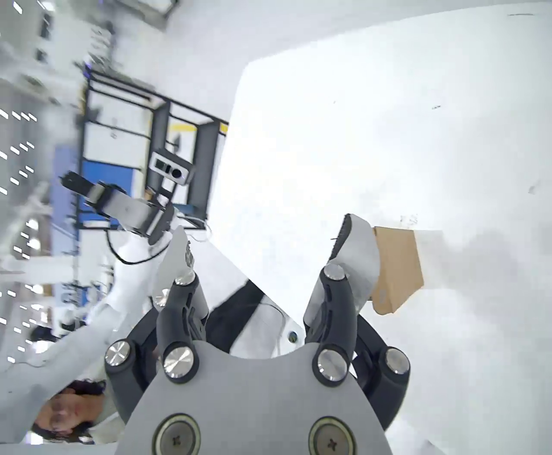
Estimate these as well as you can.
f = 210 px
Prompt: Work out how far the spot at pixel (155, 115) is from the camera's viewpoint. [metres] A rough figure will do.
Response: It's about 1.31 metres away.

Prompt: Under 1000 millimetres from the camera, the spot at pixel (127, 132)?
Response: no

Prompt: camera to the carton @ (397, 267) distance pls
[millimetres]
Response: Around 224 millimetres.

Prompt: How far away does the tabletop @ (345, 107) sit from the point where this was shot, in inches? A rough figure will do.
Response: The camera is 15 inches from the tabletop @ (345, 107).

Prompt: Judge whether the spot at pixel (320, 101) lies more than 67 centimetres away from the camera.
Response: no

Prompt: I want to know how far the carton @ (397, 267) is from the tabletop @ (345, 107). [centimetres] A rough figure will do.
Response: Roughly 31 centimetres in a straight line.

